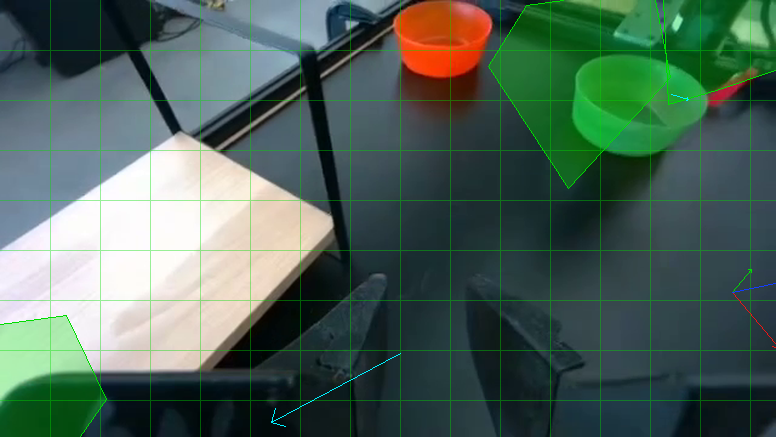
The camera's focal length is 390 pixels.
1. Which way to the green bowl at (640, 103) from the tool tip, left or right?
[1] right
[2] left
[1]
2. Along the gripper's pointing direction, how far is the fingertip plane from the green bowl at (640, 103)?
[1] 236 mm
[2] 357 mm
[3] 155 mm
[2]
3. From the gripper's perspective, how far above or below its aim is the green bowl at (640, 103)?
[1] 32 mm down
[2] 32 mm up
[2]
